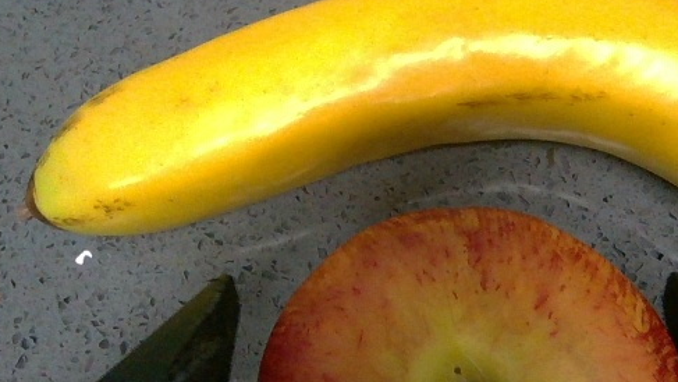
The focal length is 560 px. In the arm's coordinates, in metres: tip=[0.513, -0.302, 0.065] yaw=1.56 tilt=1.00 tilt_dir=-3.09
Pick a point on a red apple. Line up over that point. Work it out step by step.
Red apple: at (475, 370)
Where the gripper would land: (439, 284)
Offset right in the image ≈ 0.004 m
Offset up in the image ≈ -0.018 m
Image right, in the arm's axes = (cos(yaw), sin(yaw)) = (cos(1.56), sin(1.56)) = (0.011, 1.000)
Image up, in the arm's axes = (-sin(yaw), cos(yaw)) = (-1.000, 0.011)
Move = offset right × image right + offset up × image up = 0.004 × (0.011, 1.000) + (-0.018) × (-1.000, 0.011) = (0.018, 0.004) m
New position = tip + move = (0.513, -0.302) + (0.018, 0.004) = (0.531, -0.298) m
Distance to move = √(0.018² + 0.004²) = 0.018 m
Already lined up (within 0.02 m)? 0.018 < 0.02, so yes
